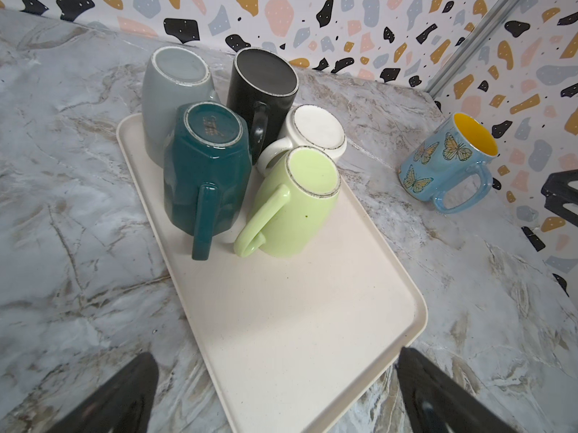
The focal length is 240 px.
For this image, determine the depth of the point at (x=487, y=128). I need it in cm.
It's 62.5 cm away.
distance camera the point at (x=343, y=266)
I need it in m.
0.314 m.
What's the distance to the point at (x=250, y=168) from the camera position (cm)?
22.8 cm.
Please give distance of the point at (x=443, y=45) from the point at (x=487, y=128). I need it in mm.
approx 217 mm
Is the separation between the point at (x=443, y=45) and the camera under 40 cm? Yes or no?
No.
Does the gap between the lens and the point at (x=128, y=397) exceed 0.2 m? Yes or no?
No.
